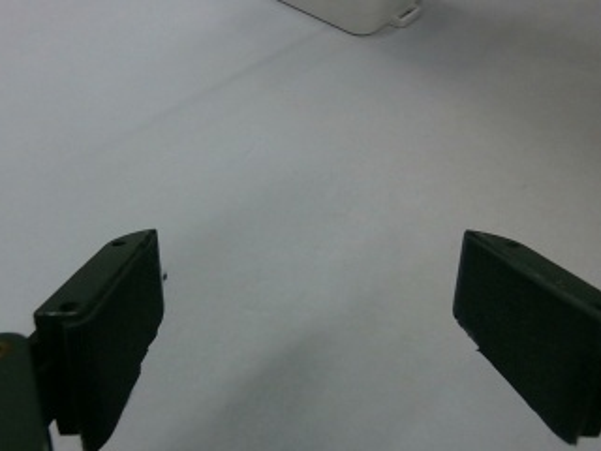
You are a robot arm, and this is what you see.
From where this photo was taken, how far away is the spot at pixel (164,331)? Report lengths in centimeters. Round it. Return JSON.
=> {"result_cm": 15}
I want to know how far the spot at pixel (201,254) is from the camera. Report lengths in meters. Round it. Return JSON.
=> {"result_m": 0.17}
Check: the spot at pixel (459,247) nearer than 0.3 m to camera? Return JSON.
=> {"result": true}
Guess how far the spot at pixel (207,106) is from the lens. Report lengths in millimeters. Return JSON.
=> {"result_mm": 224}
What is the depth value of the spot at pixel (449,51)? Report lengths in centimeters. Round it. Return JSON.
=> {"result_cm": 25}
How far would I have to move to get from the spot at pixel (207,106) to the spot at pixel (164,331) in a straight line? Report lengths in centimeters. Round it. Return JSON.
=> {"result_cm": 13}
